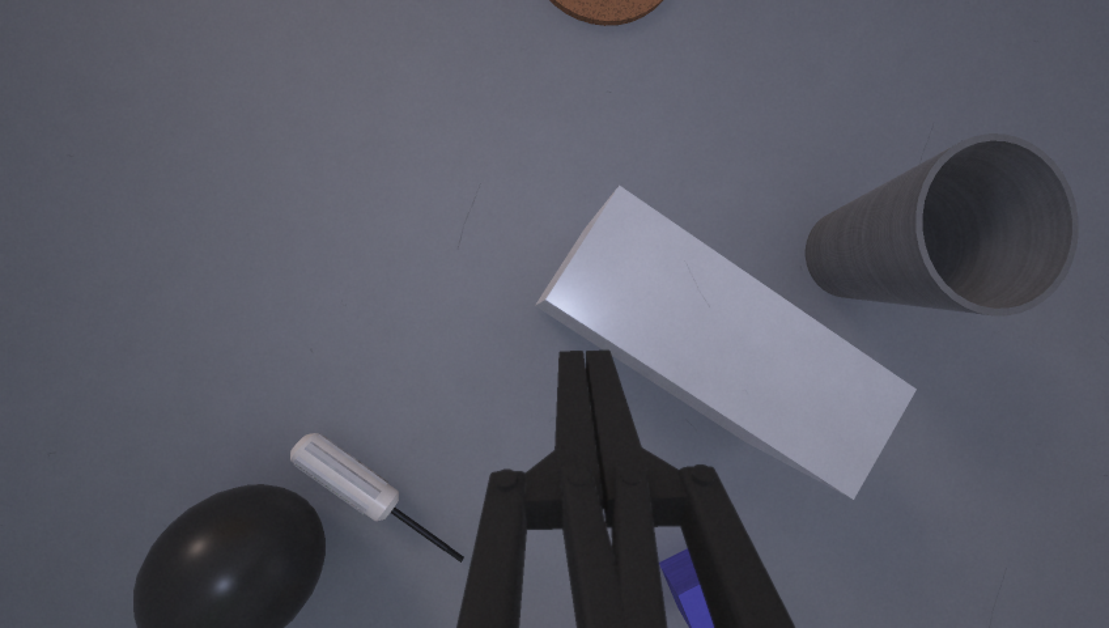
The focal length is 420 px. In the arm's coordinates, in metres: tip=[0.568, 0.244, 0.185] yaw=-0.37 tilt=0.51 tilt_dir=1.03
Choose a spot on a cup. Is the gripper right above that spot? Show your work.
Cup: pixel (971, 233)
Going straight down, the gripper lands at: (554, 344)
Error right in the image ~ 0.206 m
Error up in the image ~ 0.051 m
Image right, in the arm's axes = (cos(yaw), sin(yaw)) = (cos(-0.37), sin(-0.37)) = (0.932, -0.362)
Image up, in the arm's axes = (-sin(yaw), cos(yaw)) = (0.362, 0.932)
Move = error right * image right + error up * image up = 0.206 * (0.932, -0.362) + 0.051 * (0.362, 0.932) = (0.210, -0.027) m
Goal = tip + move = (0.568, 0.244) + (0.210, -0.027) = (0.778, 0.217) m
Length of the move = sqrt(0.210**2 + (-0.027)**2) = 0.212 m
Lined up (within 0.02 m)? 0.212 >= 0.02, so no
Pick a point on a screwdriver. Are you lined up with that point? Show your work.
Screwdriver: pixel (355, 483)
Going straight down, the gripper lands at: (554, 344)
Error right in the image ~ -0.103 m
Error up in the image ~ -0.064 m
Image right, in the arm's axes = (cos(yaw), sin(yaw)) = (cos(-0.37), sin(-0.37)) = (0.932, -0.362)
Image up, in the arm's axes = (-sin(yaw), cos(yaw)) = (0.362, 0.932)
Move = error right * image right + error up * image up = -0.103 * (0.932, -0.362) + (-0.064) * (0.362, 0.932) = (-0.119, -0.022) m
Goal = tip + move = (0.568, 0.244) + (-0.119, -0.022) = (0.449, 0.222) m
Length of the move = sqrt((-0.119)**2 + (-0.022)**2) = 0.121 m
Lined up (within 0.02 m)? 0.121 >= 0.02, so no
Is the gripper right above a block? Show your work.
Block: pixel (726, 344)
Going straight down, the gripper lands at: (554, 344)
Error right in the image ~ 0.058 m
Error up in the image ~ 0.002 m
Image right, in the arm's axes = (cos(yaw), sin(yaw)) = (cos(-0.37), sin(-0.37)) = (0.932, -0.362)
Image up, in the arm's axes = (-sin(yaw), cos(yaw)) = (0.362, 0.932)
Move = error right * image right + error up * image up = 0.058 * (0.932, -0.362) + 0.002 * (0.362, 0.932) = (0.055, -0.019) m
Goal = tip + move = (0.568, 0.244) + (0.055, -0.019) = (0.623, 0.225) m
Length of the move = sqrt(0.055**2 + (-0.019)**2) = 0.058 m
Lined up (within 0.02 m)? 0.058 >= 0.02, so no
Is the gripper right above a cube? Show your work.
Cube: pixel (687, 589)
Going straight down, the gripper lands at: (554, 344)
Error right in the image ~ 0.061 m
Error up in the image ~ -0.124 m
Image right, in the arm's axes = (cos(yaw), sin(yaw)) = (cos(-0.37), sin(-0.37)) = (0.932, -0.362)
Image up, in the arm's axes = (-sin(yaw), cos(yaw)) = (0.362, 0.932)
Move = error right * image right + error up * image up = 0.061 * (0.932, -0.362) + (-0.124) * (0.362, 0.932) = (0.012, -0.138) m
Goal = tip + move = (0.568, 0.244) + (0.012, -0.138) = (0.580, 0.106) m
Length of the move = sqrt(0.012**2 + (-0.138)**2) = 0.139 m
Lined up (within 0.02 m)? 0.139 >= 0.02, so no
